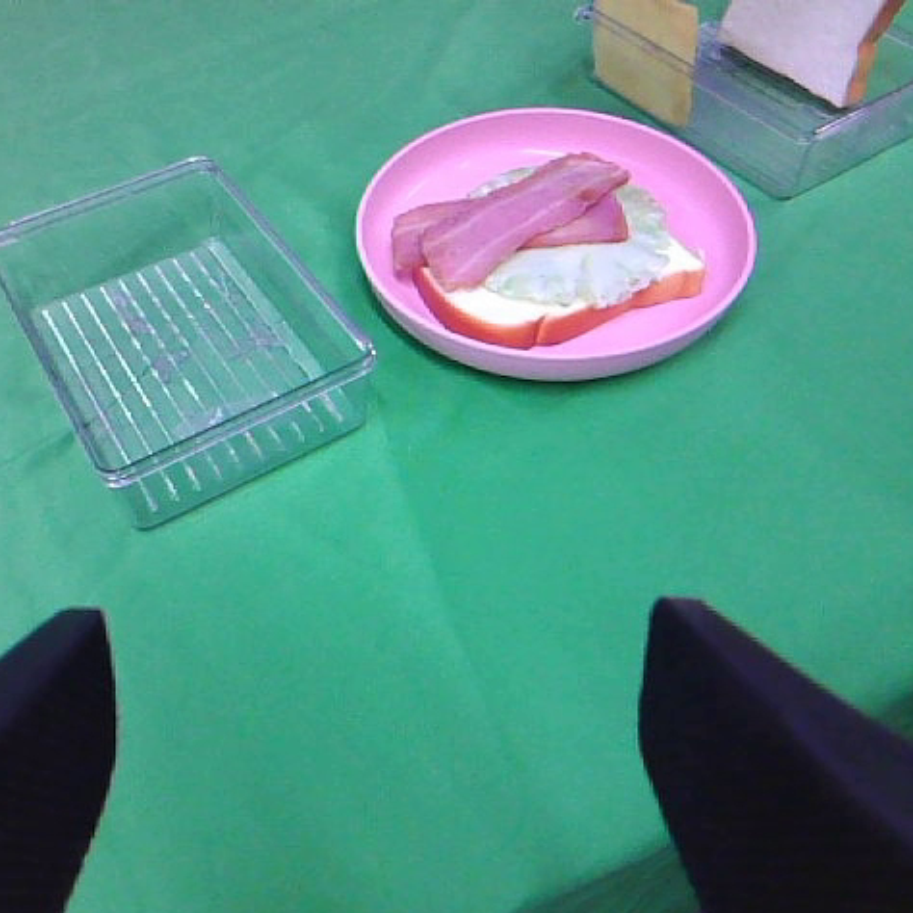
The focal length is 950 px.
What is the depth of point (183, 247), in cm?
55.7
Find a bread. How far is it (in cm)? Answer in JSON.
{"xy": [821, 43], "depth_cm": 60.7}
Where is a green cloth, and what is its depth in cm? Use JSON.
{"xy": [380, 650], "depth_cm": 38.7}
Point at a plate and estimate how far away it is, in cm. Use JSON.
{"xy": [447, 162], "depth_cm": 57.2}
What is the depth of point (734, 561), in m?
0.41
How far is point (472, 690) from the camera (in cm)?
37.5
